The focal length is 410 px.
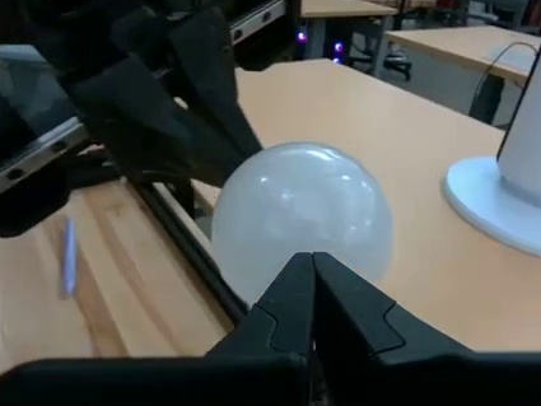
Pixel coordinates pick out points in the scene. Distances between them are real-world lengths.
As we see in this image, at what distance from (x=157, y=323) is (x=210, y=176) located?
294 mm

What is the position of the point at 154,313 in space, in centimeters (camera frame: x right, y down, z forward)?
(-12.2, 11.6, 44.2)

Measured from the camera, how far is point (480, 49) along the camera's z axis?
147.2 centimetres

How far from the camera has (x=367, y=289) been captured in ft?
0.273

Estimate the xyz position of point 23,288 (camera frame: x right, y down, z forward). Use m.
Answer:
(-0.269, 0.093, 0.459)

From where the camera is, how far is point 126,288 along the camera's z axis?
0.469m

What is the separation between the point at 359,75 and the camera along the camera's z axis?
4.050 ft

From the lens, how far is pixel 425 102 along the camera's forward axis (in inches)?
42.32

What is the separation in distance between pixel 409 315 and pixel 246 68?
0.215 m

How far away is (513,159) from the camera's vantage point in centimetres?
61.7

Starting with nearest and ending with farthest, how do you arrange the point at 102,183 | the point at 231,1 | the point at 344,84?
the point at 231,1 < the point at 102,183 < the point at 344,84

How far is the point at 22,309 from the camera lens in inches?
17.11

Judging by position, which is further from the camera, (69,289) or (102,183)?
(102,183)

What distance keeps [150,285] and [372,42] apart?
3.065m

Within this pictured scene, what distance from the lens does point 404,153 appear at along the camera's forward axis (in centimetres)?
81.0

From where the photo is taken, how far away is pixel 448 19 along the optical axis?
140.63 inches

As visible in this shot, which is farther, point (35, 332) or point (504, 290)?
point (504, 290)

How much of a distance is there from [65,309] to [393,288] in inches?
14.39

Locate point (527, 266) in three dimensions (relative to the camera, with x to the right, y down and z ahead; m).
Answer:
(0.345, 0.085, 0.548)

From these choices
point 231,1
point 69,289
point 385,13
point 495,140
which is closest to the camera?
point 231,1

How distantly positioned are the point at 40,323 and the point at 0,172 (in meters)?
0.307

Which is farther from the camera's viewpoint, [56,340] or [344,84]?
[344,84]

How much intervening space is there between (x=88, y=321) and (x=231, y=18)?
343 mm
